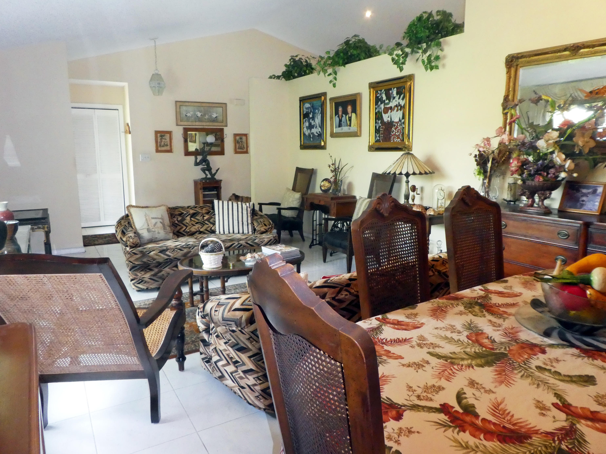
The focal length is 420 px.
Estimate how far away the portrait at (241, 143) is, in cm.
808.0
